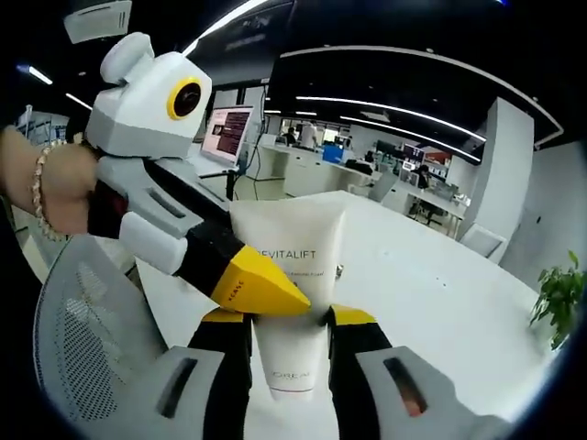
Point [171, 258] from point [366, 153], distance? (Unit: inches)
241.3
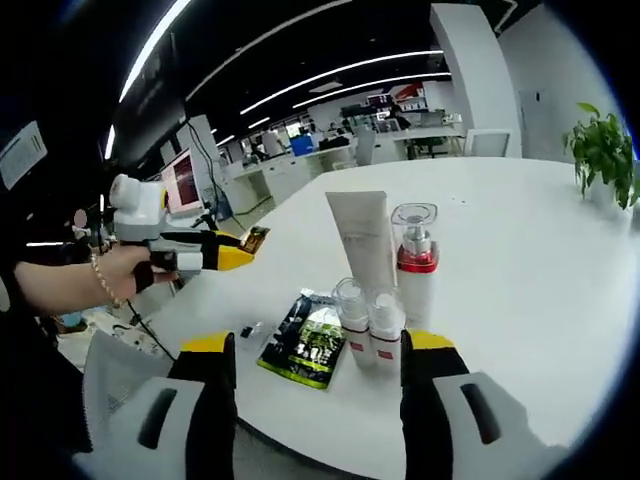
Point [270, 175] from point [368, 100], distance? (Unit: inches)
133.7
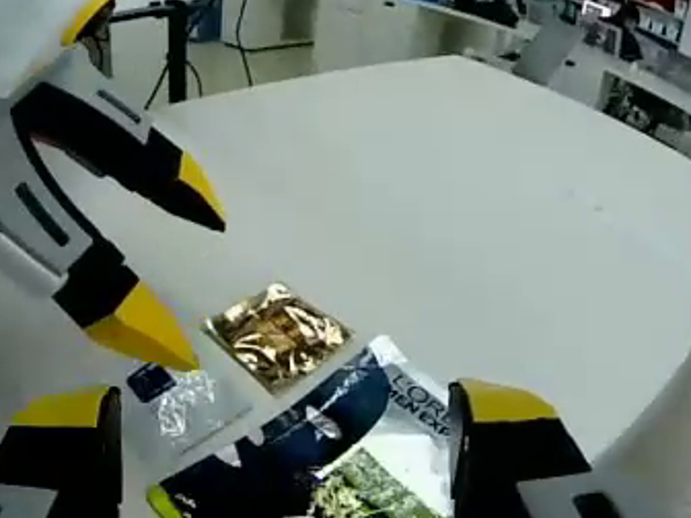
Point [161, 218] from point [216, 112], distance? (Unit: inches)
9.4
